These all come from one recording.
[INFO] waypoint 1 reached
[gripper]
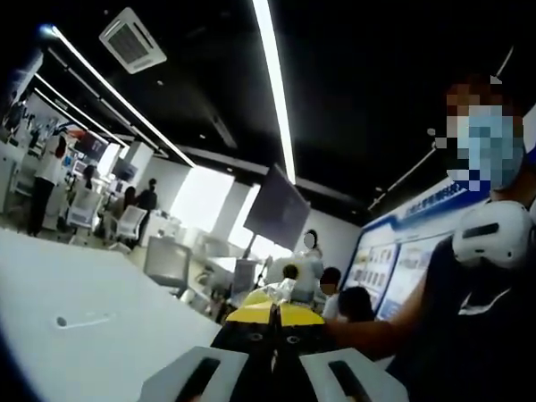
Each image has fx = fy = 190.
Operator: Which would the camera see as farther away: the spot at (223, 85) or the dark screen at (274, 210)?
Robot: the spot at (223, 85)
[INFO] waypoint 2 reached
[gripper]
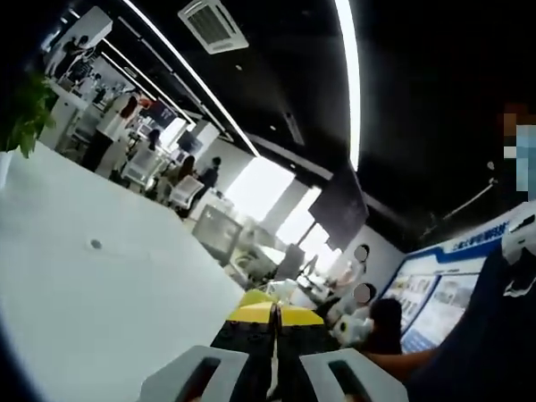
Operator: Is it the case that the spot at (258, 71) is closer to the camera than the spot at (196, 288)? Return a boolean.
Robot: false
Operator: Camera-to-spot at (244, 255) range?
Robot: 2.63 metres
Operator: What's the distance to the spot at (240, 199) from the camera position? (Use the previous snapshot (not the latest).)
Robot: 5.13 metres
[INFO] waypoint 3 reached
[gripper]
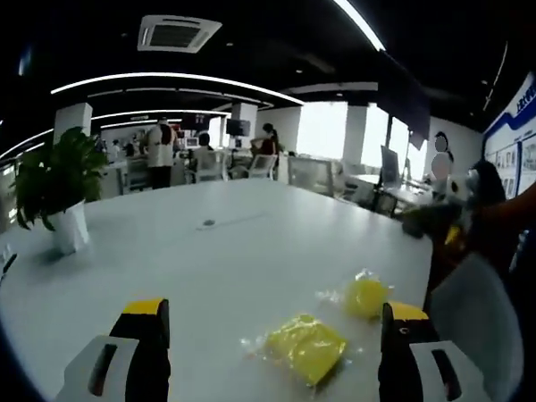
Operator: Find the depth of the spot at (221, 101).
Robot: 6.33 metres
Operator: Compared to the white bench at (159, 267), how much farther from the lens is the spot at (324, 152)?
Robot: 4.75 metres
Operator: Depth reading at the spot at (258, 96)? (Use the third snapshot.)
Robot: 5.45 metres
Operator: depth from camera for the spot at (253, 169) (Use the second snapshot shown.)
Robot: 5.93 metres
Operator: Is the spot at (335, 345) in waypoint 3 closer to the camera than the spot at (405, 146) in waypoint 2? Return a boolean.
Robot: true
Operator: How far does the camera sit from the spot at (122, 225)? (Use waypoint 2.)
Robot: 0.58 metres
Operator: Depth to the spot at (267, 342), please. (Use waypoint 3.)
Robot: 0.18 metres
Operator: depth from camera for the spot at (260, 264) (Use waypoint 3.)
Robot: 0.39 metres
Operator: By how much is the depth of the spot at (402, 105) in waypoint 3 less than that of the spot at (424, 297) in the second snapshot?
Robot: 0.78 metres
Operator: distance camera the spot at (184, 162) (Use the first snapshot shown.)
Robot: 5.72 metres
